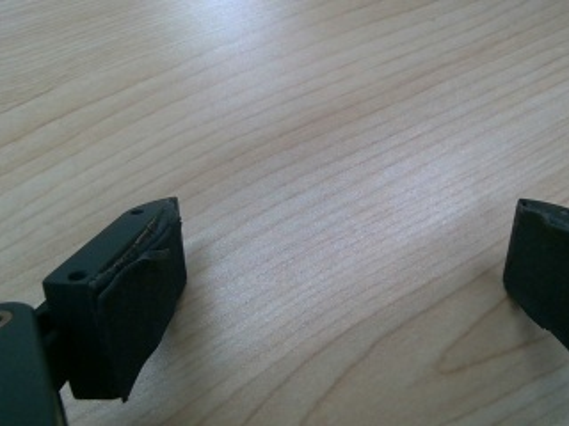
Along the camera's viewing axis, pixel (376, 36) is 14 centimeters out.
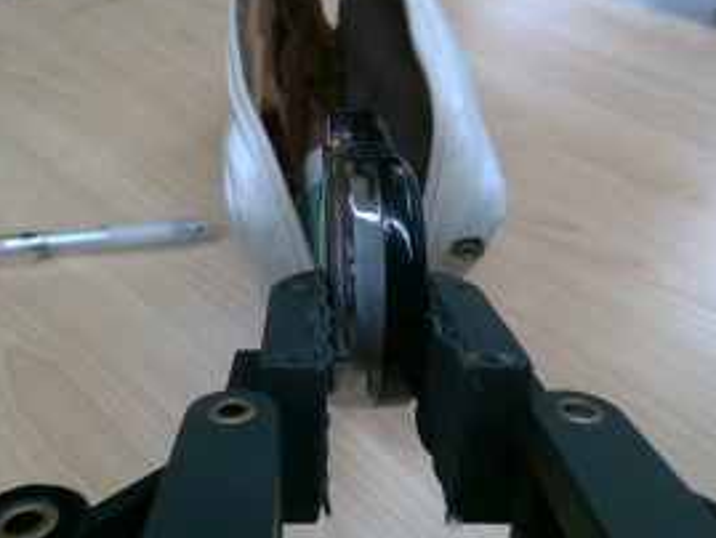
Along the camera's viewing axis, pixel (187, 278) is 27 centimeters out.
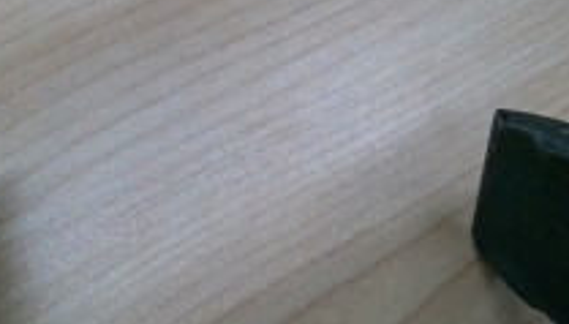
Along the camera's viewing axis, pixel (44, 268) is 9 centimeters out.
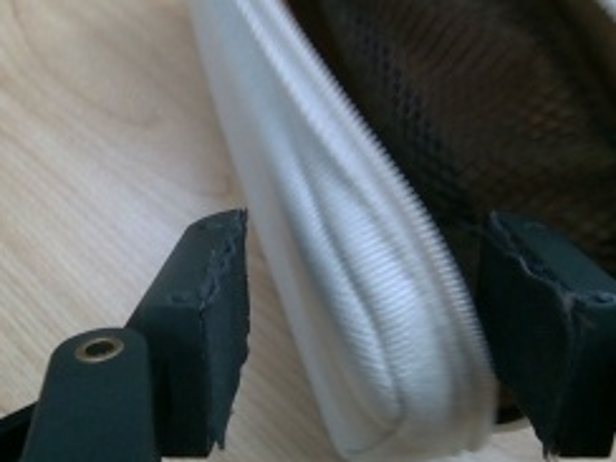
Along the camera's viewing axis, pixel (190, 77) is 22 centimeters out.
